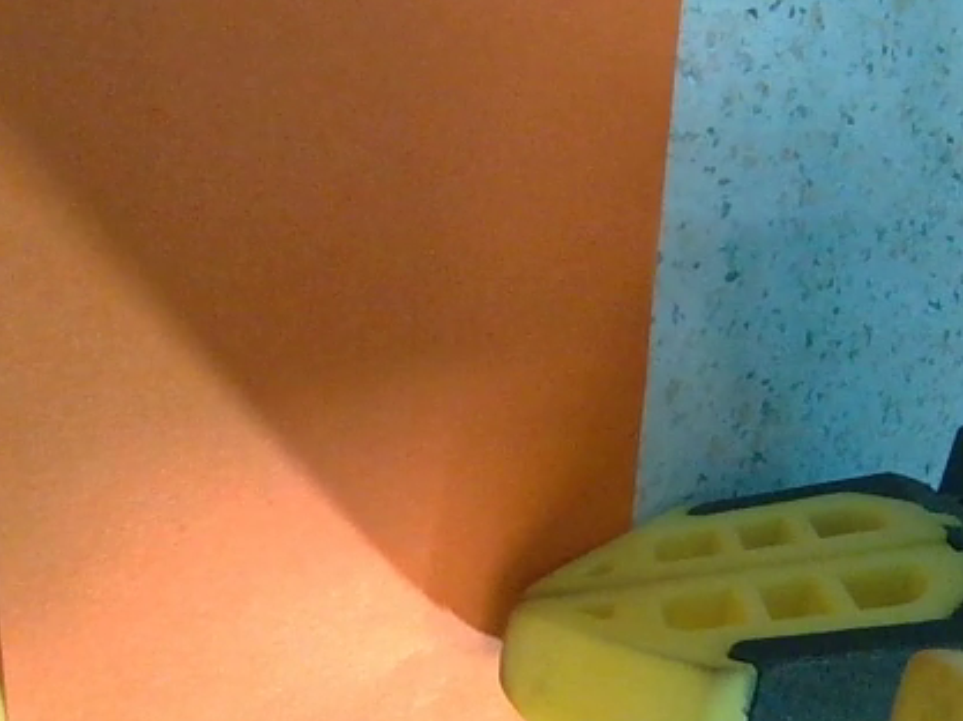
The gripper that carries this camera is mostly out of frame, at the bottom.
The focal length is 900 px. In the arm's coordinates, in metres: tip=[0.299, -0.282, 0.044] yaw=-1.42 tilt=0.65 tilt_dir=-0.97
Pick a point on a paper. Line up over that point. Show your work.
Paper: pixel (315, 276)
Spot straight below the gripper: (302, 579)
Error right in the image ~ 0.002 m
Error up in the image ~ 0.041 m
Image right, in the arm's axes = (cos(yaw), sin(yaw)) = (cos(-1.42), sin(-1.42)) = (0.150, -0.989)
Image up, in the arm's axes = (-sin(yaw), cos(yaw)) = (0.989, 0.150)
Move = error right * image right + error up * image up = 0.002 * (0.150, -0.989) + 0.041 * (0.989, 0.150) = (0.041, 0.004) m
New position = tip + move = (0.299, -0.282) + (0.041, 0.004) = (0.340, -0.278) m
Distance to move = sqrt(0.041**2 + 0.004**2) = 0.041 m
Lined up before the move (within 0.02 m)? 0.041 >= 0.02, so no
